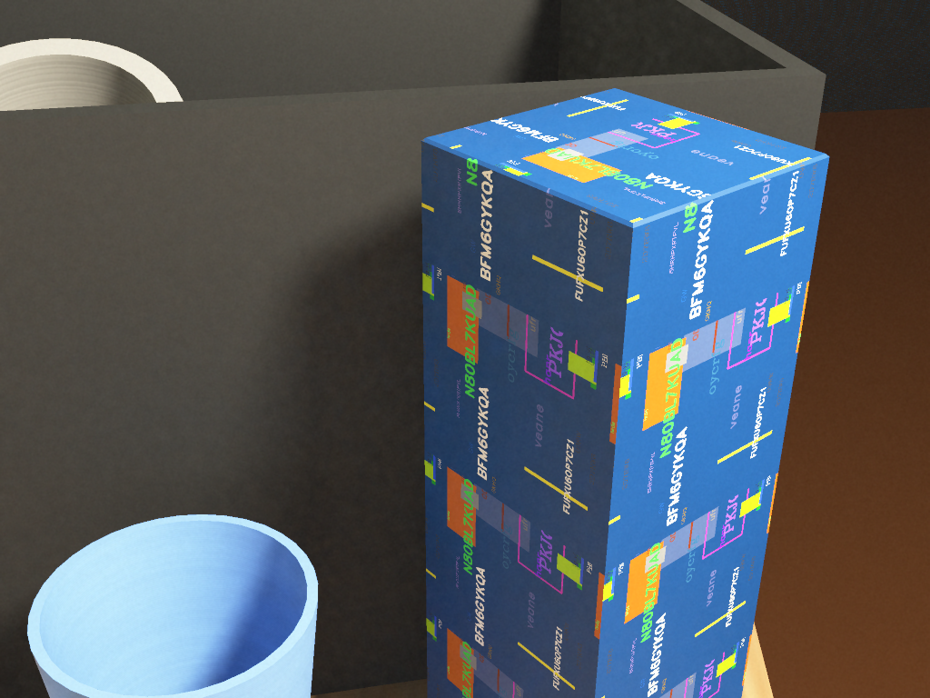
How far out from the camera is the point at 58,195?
32.5 centimetres

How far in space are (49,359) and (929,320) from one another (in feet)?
8.81

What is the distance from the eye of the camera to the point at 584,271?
0.873 feet

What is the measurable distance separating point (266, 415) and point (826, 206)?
10.525 ft

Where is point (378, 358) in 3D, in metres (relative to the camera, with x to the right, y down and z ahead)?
(-0.027, 0.003, 0.371)

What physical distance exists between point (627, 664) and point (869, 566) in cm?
178.7

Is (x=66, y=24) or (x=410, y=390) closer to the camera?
(x=410, y=390)

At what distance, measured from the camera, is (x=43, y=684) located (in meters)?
0.40

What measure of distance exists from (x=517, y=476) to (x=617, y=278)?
0.07 m

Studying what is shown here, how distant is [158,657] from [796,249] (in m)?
0.23

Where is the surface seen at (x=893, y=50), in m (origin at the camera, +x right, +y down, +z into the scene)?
(1.462, -1.019, 4.053)

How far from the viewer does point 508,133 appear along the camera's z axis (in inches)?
11.86

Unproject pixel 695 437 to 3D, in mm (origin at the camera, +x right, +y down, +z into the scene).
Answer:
(58, 22, 298)

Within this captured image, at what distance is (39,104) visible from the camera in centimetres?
47.6

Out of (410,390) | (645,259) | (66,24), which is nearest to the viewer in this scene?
(645,259)

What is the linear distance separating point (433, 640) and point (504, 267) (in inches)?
5.61

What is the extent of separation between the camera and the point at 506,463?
12.33 inches

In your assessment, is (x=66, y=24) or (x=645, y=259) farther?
(x=66, y=24)

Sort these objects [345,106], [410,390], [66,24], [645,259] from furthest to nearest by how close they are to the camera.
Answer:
1. [66,24]
2. [410,390]
3. [345,106]
4. [645,259]

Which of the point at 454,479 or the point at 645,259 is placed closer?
the point at 645,259

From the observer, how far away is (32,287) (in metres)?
0.34

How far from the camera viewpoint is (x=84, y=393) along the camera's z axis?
13.99 inches

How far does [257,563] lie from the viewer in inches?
13.97
